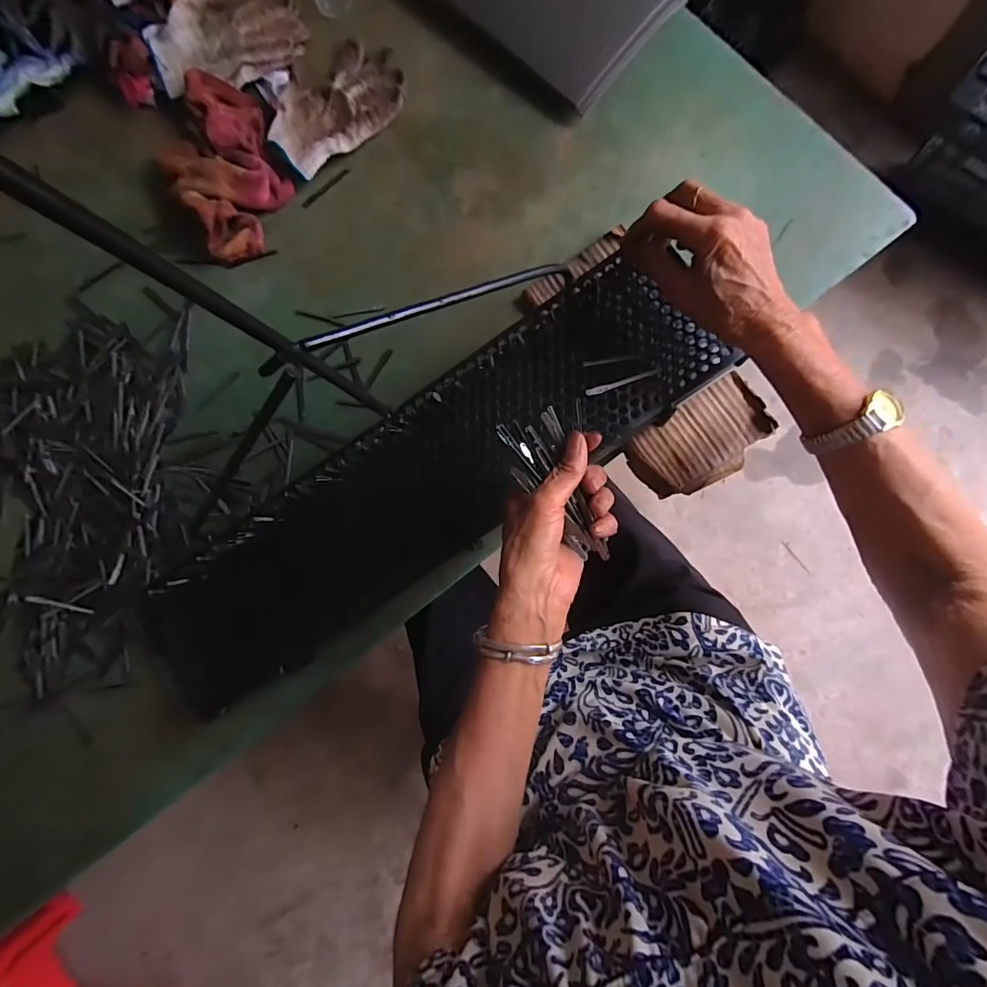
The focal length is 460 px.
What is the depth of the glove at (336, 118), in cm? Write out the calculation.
Edge pixels: (269, 142), (390, 48)
Physical size ≈ 17.6 cm
Size in the image = √((390 - 269)² + (142 - 48)²) = 153 px
Depth = focal length × physical size / size in the image = 460 × 17.6 / 153 = 52.9 cm
